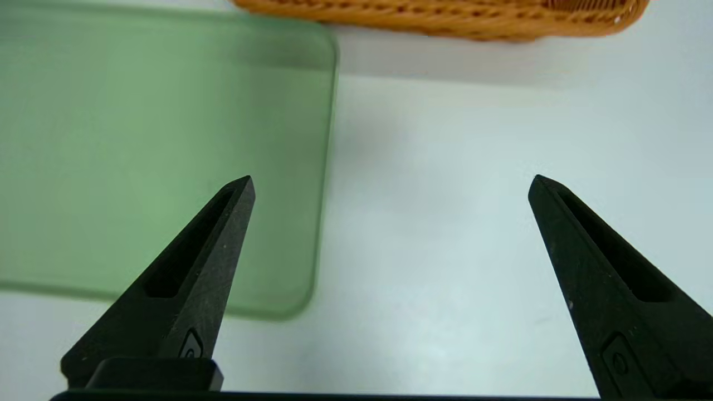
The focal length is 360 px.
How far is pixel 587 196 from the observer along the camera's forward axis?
32.1cm

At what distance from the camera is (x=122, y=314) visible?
6.8cm

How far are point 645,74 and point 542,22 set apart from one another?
0.158 meters

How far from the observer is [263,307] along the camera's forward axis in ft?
1.063

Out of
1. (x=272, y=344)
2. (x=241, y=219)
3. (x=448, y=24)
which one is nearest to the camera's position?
(x=241, y=219)

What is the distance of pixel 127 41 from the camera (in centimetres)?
33.9

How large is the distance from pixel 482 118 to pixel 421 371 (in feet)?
0.765

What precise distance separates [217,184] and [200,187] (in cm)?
1.6

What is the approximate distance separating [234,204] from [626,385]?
0.100m

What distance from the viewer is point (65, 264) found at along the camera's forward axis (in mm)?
330

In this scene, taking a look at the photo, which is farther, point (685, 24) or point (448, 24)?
point (685, 24)

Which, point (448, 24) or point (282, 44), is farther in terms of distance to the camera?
point (282, 44)

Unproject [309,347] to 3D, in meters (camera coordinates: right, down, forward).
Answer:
(-0.045, 0.130, 0.323)

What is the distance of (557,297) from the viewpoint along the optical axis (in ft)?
1.043

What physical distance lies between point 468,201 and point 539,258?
81mm

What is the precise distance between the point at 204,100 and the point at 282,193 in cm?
11.4

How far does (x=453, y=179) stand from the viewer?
1.069ft

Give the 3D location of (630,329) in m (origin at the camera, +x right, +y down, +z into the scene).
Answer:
(0.053, 0.025, 0.070)

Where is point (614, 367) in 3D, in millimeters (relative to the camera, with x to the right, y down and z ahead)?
(54, 35, 75)

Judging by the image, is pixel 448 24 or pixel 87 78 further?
pixel 87 78

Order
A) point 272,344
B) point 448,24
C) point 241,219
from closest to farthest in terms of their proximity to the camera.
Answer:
point 241,219
point 448,24
point 272,344

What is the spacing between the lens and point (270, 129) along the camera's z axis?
0.331m

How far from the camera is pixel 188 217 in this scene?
329 millimetres
